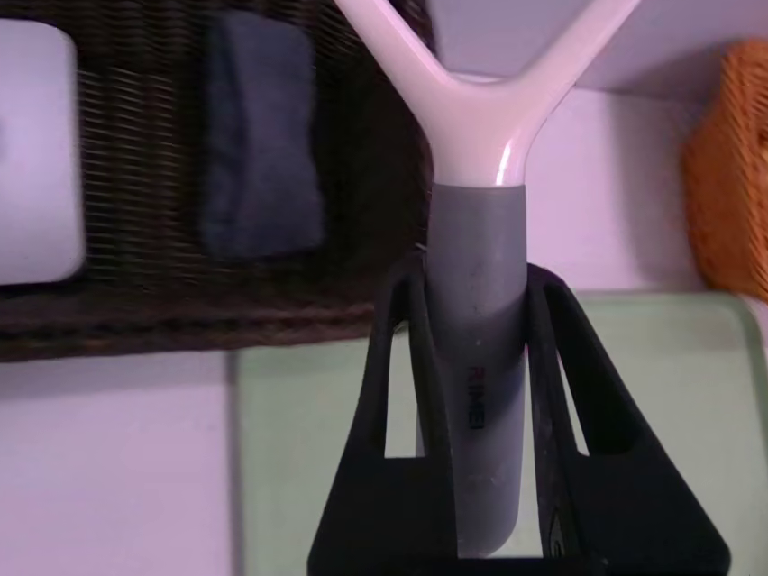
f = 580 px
Guess the length of the dark grey cloth at (261, 216). Tell me briefly. My estimate is 12.1 cm.
I'm curious how wide the dark grey cloth at (261, 216) is. Tell me briefly. 5.0 cm wide.
the depth at the grey handle at (478, 216)? Tell me briefly. 10.8 cm.
